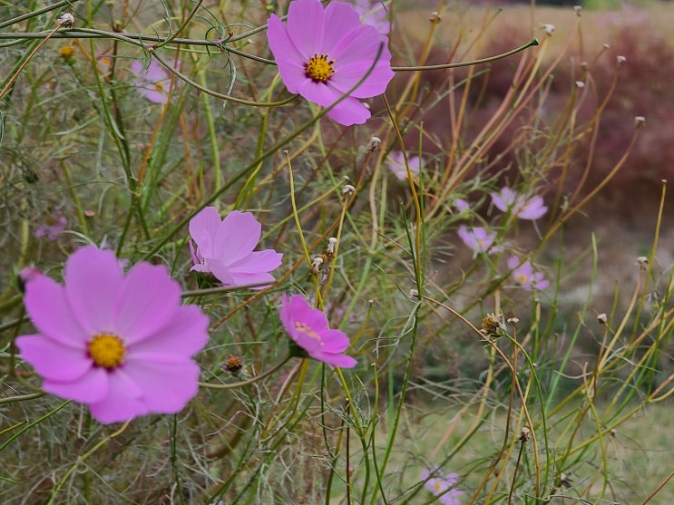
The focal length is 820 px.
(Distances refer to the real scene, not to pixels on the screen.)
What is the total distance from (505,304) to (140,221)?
0.52 meters

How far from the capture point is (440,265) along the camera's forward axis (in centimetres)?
216

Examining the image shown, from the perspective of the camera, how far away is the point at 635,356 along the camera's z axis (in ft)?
5.37

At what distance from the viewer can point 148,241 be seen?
0.65 meters

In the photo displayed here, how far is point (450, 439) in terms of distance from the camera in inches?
56.4

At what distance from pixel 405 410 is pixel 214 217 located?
0.58 m

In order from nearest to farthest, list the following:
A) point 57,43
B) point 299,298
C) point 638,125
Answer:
point 299,298 → point 638,125 → point 57,43

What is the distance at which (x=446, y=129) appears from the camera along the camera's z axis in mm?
2953

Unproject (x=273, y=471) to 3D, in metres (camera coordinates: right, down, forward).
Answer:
(-0.05, 0.17, 0.63)

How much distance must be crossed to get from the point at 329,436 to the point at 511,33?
308cm

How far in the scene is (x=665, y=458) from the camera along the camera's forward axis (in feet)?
4.44

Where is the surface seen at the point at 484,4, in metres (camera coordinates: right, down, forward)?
(0.69, -1.16, 3.84)

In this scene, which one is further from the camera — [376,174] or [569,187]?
[569,187]

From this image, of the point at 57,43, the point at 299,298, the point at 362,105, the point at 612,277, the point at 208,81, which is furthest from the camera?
the point at 612,277

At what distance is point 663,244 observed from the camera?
2660mm

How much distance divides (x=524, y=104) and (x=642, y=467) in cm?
81

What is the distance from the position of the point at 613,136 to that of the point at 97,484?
8.60 feet

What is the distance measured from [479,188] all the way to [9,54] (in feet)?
1.69

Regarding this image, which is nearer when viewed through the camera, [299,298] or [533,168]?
[299,298]

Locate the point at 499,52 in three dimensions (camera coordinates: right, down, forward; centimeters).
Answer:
(67, -83, 339)

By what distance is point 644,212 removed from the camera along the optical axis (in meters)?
2.92

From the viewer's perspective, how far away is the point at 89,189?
3.44 ft

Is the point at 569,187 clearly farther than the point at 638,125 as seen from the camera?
Yes
